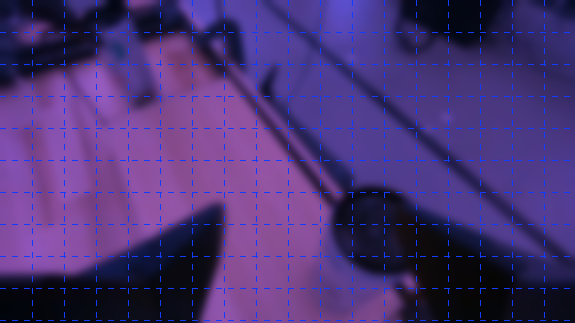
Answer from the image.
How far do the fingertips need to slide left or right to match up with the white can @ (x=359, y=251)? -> right 0.030 metres
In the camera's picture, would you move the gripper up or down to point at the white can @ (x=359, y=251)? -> down
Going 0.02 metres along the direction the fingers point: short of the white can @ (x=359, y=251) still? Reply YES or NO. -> YES
